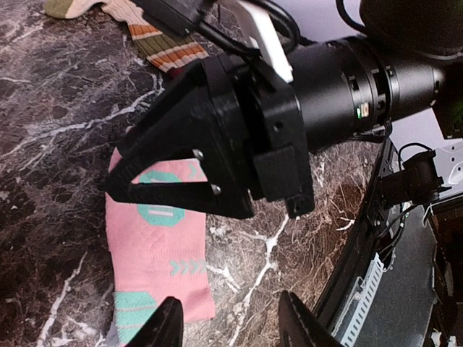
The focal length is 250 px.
If you guide a person facing the camera toward the pink sock located at column 156, row 242 by clock directions, with 12 straight ahead, is it closer to 3 o'clock or 9 o'clock? 3 o'clock
On a centred gripper, which side is a bumper pad against the pink sock located at column 156, row 242 least needed, left or right? Right
